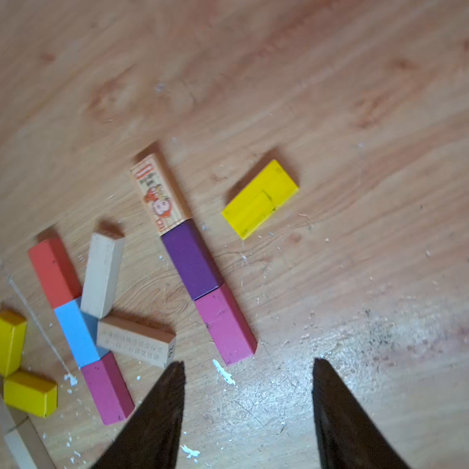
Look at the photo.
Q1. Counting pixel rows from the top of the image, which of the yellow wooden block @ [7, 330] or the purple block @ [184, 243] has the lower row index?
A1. the purple block

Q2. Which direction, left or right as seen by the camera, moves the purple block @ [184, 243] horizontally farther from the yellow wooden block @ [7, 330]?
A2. right

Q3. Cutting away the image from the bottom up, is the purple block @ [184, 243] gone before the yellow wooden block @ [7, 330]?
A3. no

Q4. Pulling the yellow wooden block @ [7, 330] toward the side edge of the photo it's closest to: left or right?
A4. left

